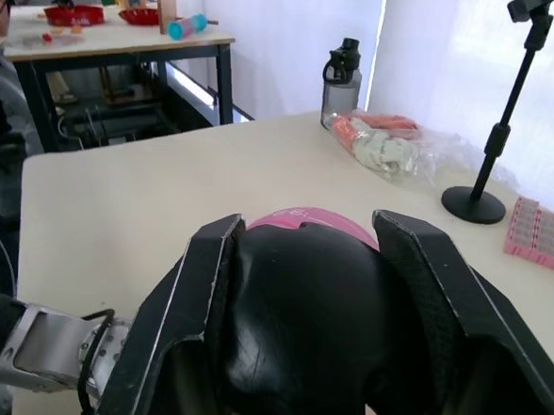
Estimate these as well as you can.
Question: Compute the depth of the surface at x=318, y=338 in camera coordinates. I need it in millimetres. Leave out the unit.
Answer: 63

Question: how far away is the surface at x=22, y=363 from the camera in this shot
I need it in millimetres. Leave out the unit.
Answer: 280

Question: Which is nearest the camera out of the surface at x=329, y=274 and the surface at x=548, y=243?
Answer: surface at x=329, y=274

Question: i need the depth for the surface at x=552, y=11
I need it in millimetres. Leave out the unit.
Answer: 627

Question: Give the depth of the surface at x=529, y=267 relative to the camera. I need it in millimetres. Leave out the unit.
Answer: 531

